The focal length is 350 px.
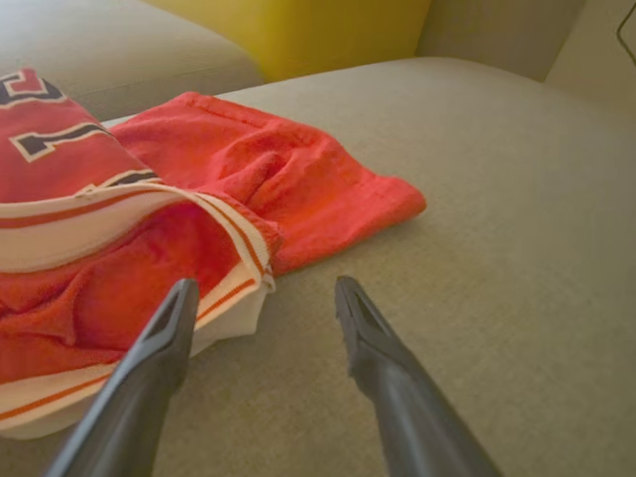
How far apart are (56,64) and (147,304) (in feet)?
1.610

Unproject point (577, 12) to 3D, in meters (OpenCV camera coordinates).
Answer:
(0.531, -0.465, 0.787)

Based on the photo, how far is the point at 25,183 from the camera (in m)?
0.115

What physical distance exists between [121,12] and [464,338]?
833 mm

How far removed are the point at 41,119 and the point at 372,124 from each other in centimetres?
27.0

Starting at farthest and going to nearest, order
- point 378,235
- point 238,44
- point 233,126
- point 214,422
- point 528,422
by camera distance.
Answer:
point 238,44, point 233,126, point 378,235, point 528,422, point 214,422

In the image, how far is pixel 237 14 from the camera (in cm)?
66.8

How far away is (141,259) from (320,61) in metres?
0.624

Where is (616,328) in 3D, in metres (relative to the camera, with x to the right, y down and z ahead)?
(0.166, 0.051, 0.211)

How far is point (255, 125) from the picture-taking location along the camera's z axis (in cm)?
26.8

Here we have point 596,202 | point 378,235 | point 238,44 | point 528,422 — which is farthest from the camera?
point 238,44

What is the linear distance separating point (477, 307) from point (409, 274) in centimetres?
3.8

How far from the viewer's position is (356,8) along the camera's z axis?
0.632 metres

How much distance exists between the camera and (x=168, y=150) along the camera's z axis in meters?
0.236

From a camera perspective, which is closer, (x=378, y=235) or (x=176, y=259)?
(x=176, y=259)

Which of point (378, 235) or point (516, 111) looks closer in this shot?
point (378, 235)

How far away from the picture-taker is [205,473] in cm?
11.1

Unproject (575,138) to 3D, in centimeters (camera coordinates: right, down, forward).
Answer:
(26.6, -10.4, 40.1)

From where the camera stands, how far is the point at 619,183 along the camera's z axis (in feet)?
1.110

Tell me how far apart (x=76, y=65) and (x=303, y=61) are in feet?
1.222

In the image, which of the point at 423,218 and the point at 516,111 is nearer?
the point at 423,218

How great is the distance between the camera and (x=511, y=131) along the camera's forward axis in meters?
0.379

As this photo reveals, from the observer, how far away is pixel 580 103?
50.5cm
